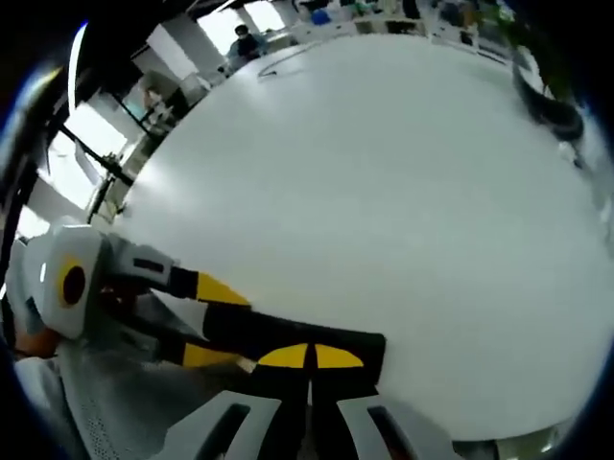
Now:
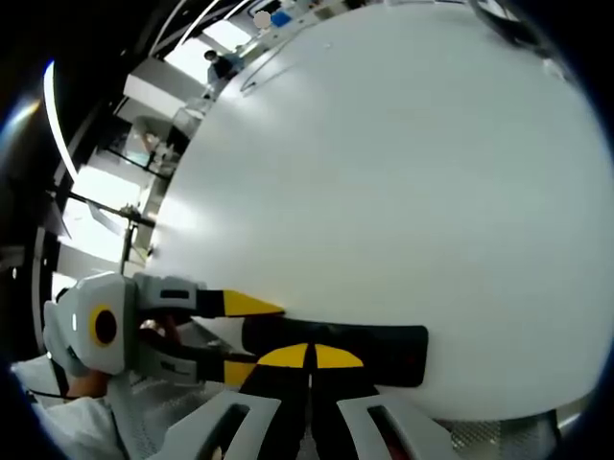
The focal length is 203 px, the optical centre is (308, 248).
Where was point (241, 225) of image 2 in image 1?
[224, 205]
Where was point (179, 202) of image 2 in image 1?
[164, 166]
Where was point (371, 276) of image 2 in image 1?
[344, 283]
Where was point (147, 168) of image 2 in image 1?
[140, 123]
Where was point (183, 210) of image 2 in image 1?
[166, 175]
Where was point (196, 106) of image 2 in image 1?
[206, 76]
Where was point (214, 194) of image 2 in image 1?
[203, 167]
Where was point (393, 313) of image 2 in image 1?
[358, 321]
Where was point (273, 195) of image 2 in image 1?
[265, 184]
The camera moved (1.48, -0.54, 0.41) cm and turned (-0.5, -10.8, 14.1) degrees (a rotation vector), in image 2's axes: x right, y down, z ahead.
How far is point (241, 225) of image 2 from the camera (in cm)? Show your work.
In image 1: (224, 205)
Lens distortion: too large to triangulate
Estimated depth ≈ 24.3 cm
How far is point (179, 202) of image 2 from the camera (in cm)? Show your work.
In image 1: (164, 166)
Lens distortion: too large to triangulate
Estimated depth ≈ 48.0 cm
